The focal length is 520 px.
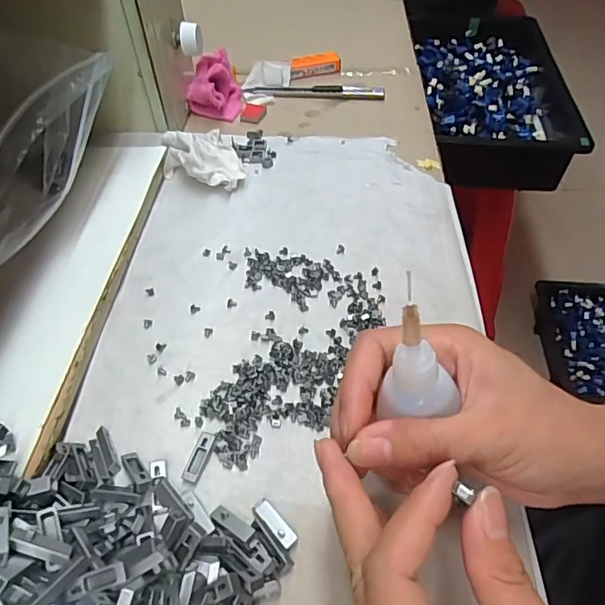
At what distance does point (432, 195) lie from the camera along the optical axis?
38.5 centimetres

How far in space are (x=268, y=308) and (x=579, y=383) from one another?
911 mm

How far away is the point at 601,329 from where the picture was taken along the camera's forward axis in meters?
1.080

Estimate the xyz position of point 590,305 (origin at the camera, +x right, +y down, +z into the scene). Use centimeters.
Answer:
(62.6, 0.7, 112.8)

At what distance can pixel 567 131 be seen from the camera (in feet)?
2.704

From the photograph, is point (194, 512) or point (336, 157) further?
point (336, 157)

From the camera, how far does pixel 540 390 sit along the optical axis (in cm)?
20.3

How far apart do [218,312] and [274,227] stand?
83 millimetres

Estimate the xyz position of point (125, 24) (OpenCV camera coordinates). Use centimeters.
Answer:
(-12.4, -19.5, 36.4)

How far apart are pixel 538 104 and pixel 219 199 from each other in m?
0.703

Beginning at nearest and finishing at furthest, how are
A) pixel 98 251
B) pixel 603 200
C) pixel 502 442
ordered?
pixel 502 442, pixel 98 251, pixel 603 200

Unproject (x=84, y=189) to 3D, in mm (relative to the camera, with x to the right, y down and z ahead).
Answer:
(-151, -79, 361)

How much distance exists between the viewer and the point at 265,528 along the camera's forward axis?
0.753 ft

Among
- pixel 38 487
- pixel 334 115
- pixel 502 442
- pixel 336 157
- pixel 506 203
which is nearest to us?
pixel 502 442

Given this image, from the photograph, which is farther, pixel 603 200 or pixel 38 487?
pixel 603 200

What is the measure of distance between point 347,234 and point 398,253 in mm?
38

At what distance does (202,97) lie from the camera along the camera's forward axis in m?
0.459

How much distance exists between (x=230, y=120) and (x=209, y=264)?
185 mm

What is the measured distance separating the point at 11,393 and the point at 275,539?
153mm

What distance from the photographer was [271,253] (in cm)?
35.2

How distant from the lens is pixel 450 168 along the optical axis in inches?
29.95

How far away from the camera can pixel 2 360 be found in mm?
277

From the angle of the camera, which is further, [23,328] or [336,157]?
[336,157]
